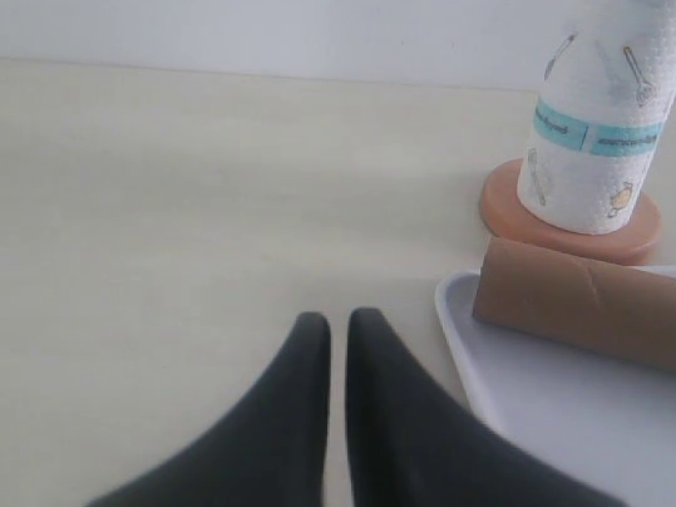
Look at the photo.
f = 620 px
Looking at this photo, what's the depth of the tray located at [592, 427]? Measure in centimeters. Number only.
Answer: 32.4
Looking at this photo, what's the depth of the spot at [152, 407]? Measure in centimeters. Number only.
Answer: 31.9
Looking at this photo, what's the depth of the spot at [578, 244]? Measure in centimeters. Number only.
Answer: 42.1
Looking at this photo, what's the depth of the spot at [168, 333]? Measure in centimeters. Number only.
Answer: 36.0
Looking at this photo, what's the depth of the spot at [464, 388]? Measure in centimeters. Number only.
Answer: 33.8
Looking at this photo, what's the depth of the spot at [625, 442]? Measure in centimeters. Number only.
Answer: 31.8
